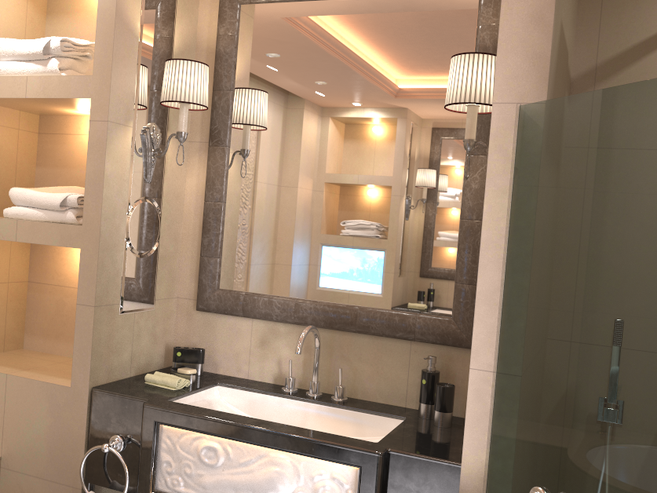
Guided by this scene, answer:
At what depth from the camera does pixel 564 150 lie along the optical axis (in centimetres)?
387

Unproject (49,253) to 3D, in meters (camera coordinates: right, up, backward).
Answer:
(-1.19, -0.03, -2.95)

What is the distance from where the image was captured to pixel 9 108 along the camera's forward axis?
283 cm

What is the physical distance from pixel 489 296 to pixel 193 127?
162 centimetres

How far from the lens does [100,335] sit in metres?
2.43

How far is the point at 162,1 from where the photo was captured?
259cm

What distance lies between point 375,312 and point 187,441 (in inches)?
30.8

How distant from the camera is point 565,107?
12.8 feet

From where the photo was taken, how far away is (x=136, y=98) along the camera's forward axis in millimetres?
2501

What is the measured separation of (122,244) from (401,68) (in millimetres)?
1182

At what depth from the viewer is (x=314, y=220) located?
8.55 feet

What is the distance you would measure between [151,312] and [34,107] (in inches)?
36.8

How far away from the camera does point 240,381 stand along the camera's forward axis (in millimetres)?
2683

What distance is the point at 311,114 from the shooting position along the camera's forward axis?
2.61 m

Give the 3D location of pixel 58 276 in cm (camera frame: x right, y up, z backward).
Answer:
(-114, -13, -293)

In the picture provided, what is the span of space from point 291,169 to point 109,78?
723 mm

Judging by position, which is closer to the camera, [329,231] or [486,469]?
[486,469]

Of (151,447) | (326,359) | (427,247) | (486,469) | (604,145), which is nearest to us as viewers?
(486,469)

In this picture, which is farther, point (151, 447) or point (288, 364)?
point (288, 364)

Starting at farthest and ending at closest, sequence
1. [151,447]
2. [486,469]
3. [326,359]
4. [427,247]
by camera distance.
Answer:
[326,359]
[427,247]
[151,447]
[486,469]

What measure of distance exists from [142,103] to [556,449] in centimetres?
247

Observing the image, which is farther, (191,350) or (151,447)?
(191,350)

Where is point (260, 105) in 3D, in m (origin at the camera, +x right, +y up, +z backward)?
(-0.26, 0.55, -2.69)
